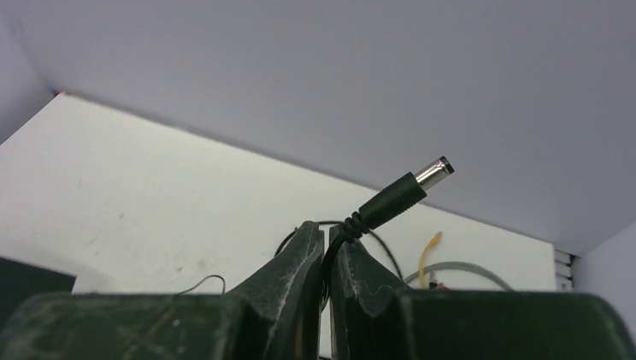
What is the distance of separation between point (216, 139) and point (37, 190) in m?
0.337

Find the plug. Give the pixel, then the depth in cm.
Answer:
[403, 192], 11.4 cm

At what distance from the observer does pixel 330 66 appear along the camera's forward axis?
1.857 feet

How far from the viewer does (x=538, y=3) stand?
0.407m

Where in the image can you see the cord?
(351, 225)

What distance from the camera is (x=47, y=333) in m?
0.032

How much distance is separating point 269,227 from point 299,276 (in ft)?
2.005

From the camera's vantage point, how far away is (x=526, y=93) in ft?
1.620

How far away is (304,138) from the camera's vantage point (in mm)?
713

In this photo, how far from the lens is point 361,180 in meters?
0.758

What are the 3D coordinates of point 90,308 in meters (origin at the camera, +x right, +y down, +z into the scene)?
(-0.020, 0.011, 0.033)

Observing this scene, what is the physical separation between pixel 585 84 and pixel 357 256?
507mm

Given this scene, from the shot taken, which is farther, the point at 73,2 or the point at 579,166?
the point at 73,2

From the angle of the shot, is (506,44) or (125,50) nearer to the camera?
(506,44)

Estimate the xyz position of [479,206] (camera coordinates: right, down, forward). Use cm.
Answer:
(31.2, 5.1, 70.0)

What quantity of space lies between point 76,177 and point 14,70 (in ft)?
0.883

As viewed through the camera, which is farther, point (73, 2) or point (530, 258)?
point (530, 258)

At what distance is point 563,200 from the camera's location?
0.620m

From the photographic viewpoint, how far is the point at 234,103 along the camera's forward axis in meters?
0.703
